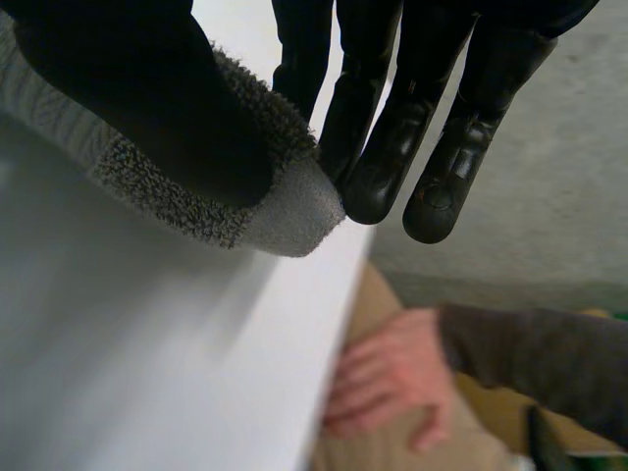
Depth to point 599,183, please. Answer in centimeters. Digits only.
66.9
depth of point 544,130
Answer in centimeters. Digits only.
62.0
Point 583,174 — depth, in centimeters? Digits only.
66.3
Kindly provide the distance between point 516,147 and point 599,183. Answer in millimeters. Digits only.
163
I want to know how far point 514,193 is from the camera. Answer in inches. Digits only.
29.0
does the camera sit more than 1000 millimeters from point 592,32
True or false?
False
